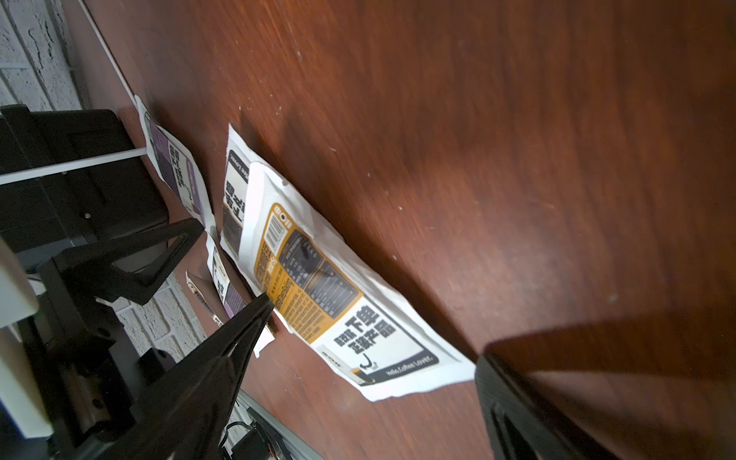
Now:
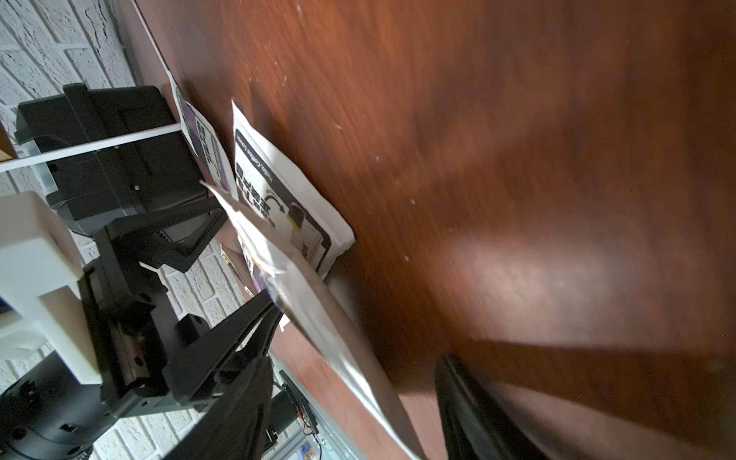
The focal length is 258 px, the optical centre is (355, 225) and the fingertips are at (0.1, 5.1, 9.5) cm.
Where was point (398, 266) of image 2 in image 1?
[387, 264]
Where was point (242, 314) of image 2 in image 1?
[222, 334]
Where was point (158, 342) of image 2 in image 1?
[119, 380]
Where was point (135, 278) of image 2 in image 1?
[91, 312]
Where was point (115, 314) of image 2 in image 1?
[68, 354]
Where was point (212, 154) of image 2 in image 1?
[186, 177]
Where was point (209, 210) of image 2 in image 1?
[175, 235]
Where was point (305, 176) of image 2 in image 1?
[298, 192]
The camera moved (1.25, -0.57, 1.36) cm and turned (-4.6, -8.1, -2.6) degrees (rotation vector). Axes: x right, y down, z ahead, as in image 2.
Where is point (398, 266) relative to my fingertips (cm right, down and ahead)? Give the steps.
Same point in image 1: (387, 264)
Lens distortion: small
With the camera's turn undone = (387, 264) rotated by (4.6, 8.1, 2.6) degrees = (423, 246)
Parallax in x = 423 - 398 = 25 px
Pixels from centre = 423 - 355 = 68 px
Depth = (focal length * move right - pixels from centre * move ahead) / parallax = (258 * 1.25 - 68 * 1.36) / 25 = (322.5 - 92.48) / 25 = 230.02 / 25 = 9.2 cm
Right of the camera ≈ 1.5 cm
Down from the camera ≈ 1.3 cm
From the fingertips = (right, down, depth) - fingertips = (1.5, 1.3, 9.2) - (0.1, 5.1, 9.5) = (1.4, -3.8, -0.3) cm
Between the fingers? no
